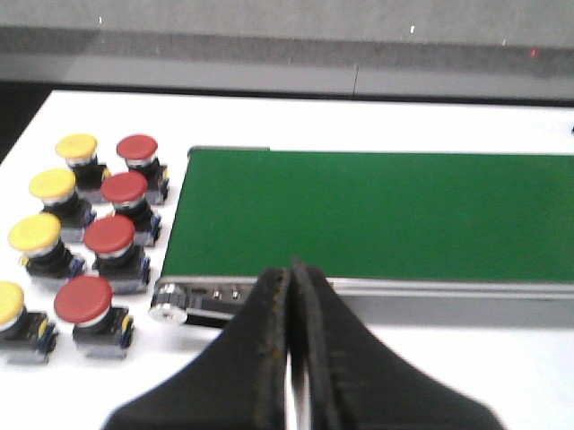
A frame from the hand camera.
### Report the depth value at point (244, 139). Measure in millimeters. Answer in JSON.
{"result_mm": 541}

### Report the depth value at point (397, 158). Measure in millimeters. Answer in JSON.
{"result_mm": 420}

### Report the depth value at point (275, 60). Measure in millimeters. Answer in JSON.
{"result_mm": 561}

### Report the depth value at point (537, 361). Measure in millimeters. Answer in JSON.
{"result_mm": 353}

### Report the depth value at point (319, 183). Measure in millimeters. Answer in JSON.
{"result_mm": 395}

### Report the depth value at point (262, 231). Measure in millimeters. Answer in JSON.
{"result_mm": 357}

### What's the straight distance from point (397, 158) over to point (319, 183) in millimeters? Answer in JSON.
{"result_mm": 84}

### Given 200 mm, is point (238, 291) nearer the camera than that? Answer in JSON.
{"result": false}

